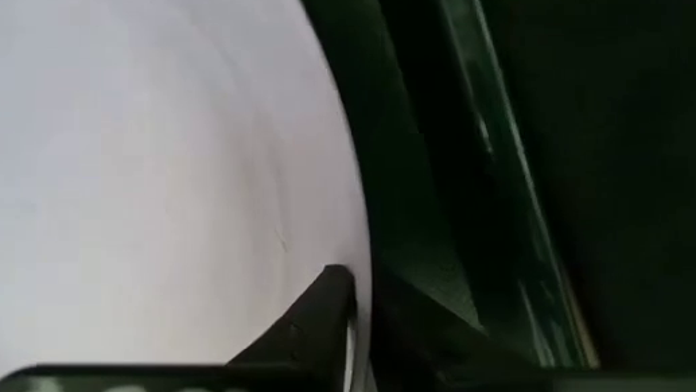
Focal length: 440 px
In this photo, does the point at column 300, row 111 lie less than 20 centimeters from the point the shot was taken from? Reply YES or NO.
YES.
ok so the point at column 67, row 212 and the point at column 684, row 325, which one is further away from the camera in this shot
The point at column 67, row 212.
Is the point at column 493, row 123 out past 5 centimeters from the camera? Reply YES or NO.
YES.
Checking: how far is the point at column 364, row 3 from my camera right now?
About 10.1 centimeters.
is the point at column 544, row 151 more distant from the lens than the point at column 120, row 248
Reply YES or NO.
NO.
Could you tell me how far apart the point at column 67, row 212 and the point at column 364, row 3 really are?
About 11.0 centimeters.
